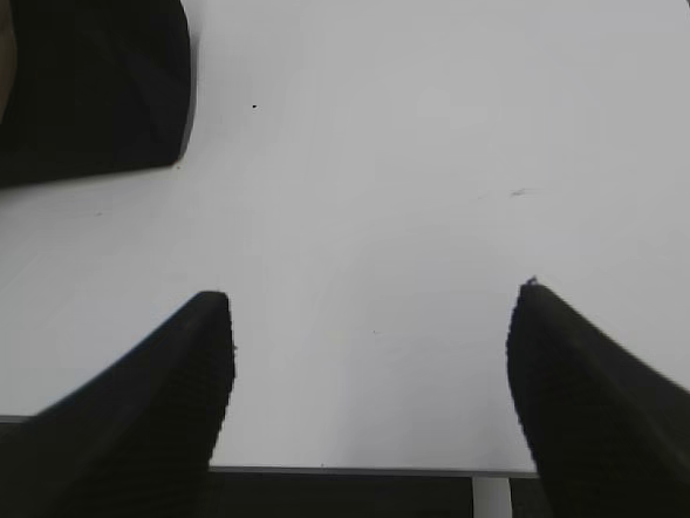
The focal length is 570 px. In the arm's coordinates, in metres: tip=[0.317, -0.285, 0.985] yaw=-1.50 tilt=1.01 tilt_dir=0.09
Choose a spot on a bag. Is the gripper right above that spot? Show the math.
Bag: pixel (95, 73)
Where the gripper would land: (382, 493)
Offset right in the image ≈ -0.172 m
Offset up in the image ≈ 0.232 m
Image right, in the arm's axes = (cos(yaw), sin(yaw)) = (cos(-1.50), sin(-1.50)) = (0.071, -0.997)
Image up, in the arm's axes = (-sin(yaw), cos(yaw)) = (0.997, 0.071)
Move = offset right × image right + offset up × image up = -0.172 × (0.071, -0.997) + 0.232 × (0.997, 0.071) = (0.219, 0.188) m
New position = tip + move = (0.317, -0.285) + (0.219, 0.188) = (0.536, -0.097) m
Length of the move = √(0.219² + 0.188²) = 0.289 m
Lined up (within 0.02 m)? 0.289 ≥ 0.02, so no
